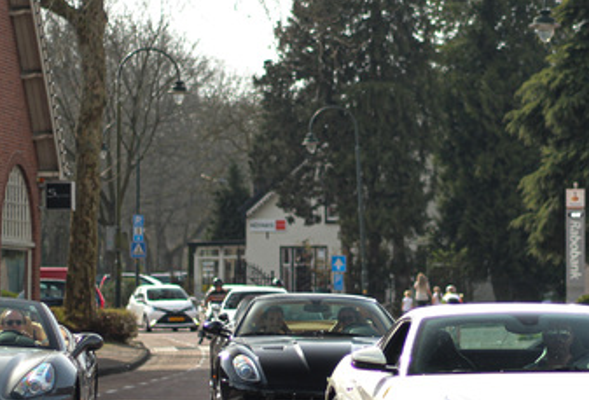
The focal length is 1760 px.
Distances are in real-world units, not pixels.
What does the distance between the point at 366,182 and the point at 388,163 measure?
1.44 m

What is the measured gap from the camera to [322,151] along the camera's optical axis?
74.4 m

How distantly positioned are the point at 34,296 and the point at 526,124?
24280 mm

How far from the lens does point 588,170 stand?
56014 millimetres

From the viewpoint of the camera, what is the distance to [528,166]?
7758cm

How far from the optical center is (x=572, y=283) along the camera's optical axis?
32.8 meters

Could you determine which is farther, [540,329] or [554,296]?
[554,296]

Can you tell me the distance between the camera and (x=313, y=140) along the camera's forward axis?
6799 centimetres

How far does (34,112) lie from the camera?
37780 mm

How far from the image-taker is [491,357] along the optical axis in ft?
33.9

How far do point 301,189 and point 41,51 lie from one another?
1590 inches

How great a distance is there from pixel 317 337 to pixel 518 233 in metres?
58.2

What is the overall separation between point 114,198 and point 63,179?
3319 centimetres

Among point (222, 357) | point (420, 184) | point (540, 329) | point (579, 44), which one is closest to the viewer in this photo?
point (540, 329)

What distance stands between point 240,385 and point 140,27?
164 ft

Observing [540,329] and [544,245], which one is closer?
[540,329]

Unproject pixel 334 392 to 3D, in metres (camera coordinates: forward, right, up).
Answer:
(11.59, 0.27, -1.27)

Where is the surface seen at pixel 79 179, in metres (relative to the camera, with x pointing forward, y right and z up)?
(39.18, -4.79, 0.47)

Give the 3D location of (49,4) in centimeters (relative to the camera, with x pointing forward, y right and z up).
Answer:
(3814, -529, 423)

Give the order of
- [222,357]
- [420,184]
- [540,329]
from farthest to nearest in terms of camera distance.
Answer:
[420,184]
[222,357]
[540,329]

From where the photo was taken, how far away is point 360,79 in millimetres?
73904

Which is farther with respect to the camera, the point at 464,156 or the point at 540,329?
the point at 464,156

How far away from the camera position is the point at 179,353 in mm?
42242
